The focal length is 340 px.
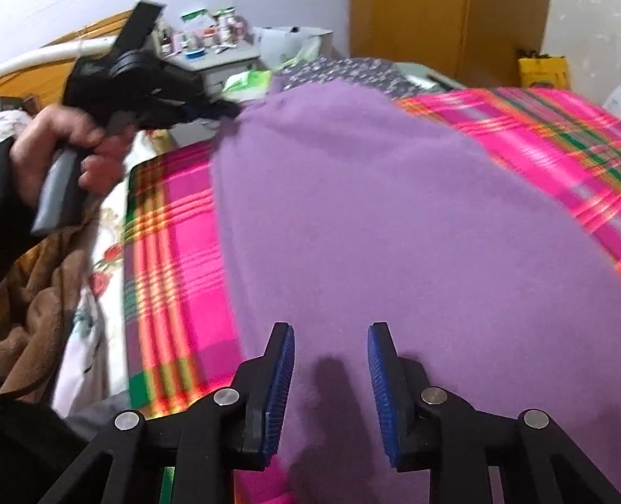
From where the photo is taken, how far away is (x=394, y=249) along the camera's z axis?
182 mm

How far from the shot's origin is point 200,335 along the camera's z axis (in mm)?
165

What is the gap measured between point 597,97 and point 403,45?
2.833 feet

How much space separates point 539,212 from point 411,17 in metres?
1.24

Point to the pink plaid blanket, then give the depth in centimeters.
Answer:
[183,251], 20.8 centimeters

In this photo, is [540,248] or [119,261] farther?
[119,261]

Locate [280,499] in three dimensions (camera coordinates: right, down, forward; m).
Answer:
(-0.014, 0.100, 0.109)

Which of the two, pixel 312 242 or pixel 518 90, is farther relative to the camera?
pixel 518 90

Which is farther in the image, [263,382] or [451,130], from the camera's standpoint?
[451,130]

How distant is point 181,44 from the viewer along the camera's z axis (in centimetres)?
112.0

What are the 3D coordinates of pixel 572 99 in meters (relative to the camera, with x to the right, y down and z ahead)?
(0.450, -0.266, 0.409)

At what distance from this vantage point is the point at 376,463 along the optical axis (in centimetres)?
11.1

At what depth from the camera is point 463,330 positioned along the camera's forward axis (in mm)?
144

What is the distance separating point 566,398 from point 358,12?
1695 mm

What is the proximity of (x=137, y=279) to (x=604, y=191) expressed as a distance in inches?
15.99

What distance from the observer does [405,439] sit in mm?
66

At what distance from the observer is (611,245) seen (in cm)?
18.5

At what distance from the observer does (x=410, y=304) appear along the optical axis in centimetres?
15.8
